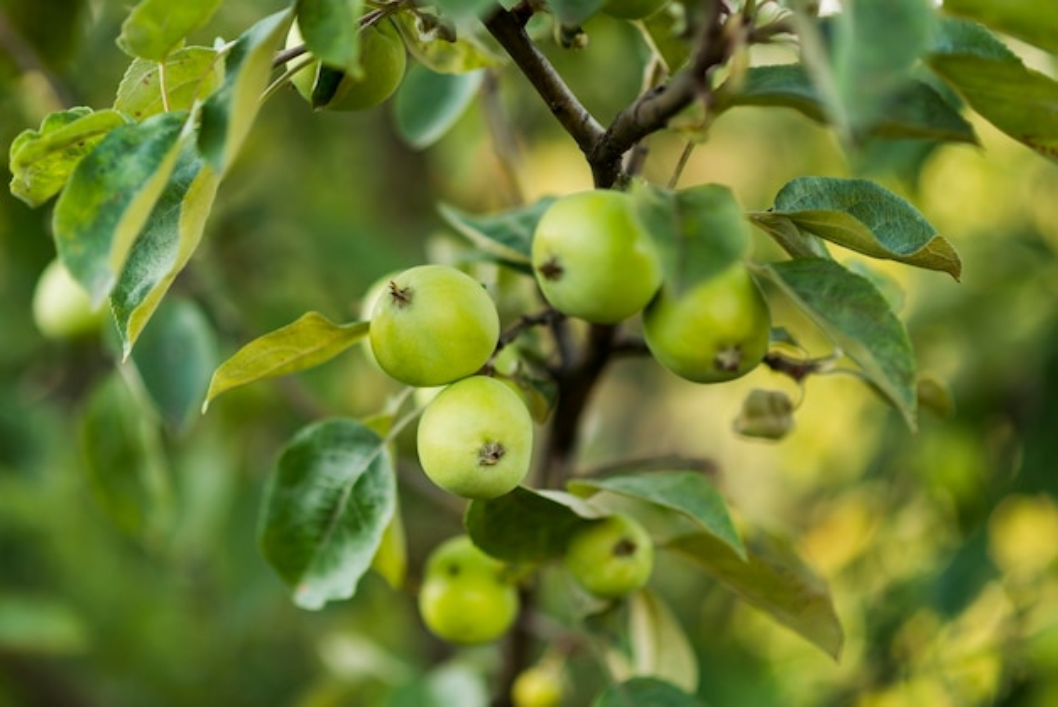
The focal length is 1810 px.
Verify: width of the green apple located at (x=595, y=257) > 2.3 cm? Return a boolean.
Answer:
True
Estimate the distance that separates the green leaf located at (x=891, y=122) and the yellow-green leaf located at (x=114, y=198). Answer in centimetres.
Answer:
25.8 cm
What depth does the camera see the green apple located at (x=595, y=257) at? Answer in centimetres.
Answer:
59.3 cm
